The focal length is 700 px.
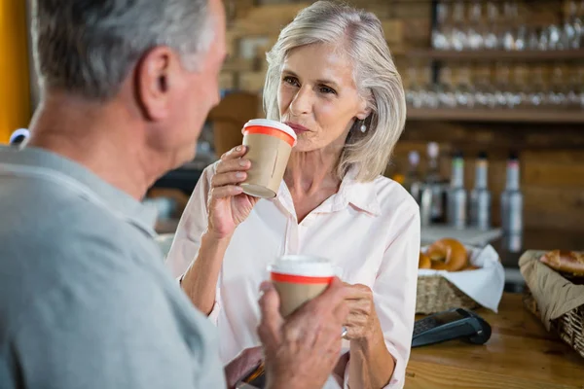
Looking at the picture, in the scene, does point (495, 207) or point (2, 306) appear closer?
point (2, 306)

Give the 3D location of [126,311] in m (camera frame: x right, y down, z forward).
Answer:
(-0.18, 0.13, 0.76)

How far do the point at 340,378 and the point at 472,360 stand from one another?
0.33m

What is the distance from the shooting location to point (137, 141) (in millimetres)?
900

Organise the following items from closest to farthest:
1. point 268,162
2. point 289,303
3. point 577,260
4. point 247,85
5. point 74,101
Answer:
1. point 74,101
2. point 289,303
3. point 268,162
4. point 577,260
5. point 247,85

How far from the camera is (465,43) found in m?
4.38

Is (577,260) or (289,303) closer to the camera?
(289,303)

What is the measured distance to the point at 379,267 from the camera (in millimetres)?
1793

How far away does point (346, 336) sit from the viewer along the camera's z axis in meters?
1.49

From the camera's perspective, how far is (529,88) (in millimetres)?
4254

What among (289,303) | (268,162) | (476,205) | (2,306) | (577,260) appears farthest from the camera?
(476,205)

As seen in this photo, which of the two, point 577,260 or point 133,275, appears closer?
point 133,275

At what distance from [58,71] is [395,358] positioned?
42.7 inches

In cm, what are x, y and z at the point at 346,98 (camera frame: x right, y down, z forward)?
(14, -26, 187)

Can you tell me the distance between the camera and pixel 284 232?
1870mm

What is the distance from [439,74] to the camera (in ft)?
15.4

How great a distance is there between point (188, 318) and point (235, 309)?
990 mm

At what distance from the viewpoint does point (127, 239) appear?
807mm

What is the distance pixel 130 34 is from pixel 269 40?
14.7 feet

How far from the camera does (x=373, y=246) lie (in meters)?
1.80

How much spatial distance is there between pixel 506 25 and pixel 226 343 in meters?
3.27

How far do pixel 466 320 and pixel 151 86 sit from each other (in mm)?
1248

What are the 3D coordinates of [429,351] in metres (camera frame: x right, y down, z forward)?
(0.36, 0.41, 1.82)
